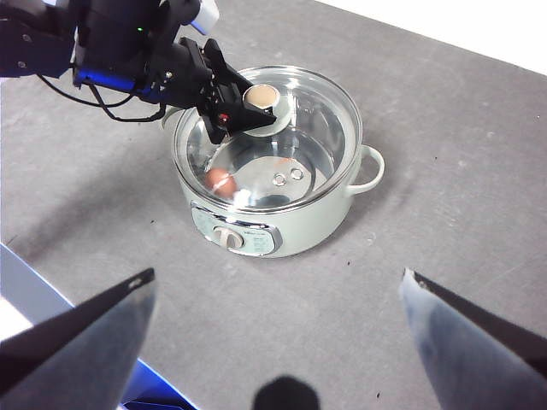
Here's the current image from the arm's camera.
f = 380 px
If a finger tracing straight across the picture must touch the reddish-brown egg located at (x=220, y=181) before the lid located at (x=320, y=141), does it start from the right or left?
left

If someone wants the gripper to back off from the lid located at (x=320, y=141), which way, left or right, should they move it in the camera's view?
left

